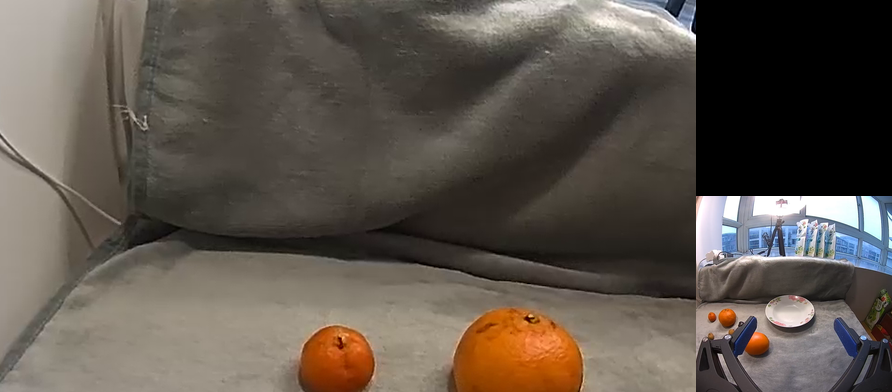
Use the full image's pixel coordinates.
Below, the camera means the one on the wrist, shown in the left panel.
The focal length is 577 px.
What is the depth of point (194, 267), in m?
0.409
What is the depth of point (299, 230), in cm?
41.8
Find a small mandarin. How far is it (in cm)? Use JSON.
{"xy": [338, 363], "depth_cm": 31.0}
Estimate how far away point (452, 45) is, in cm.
33.8
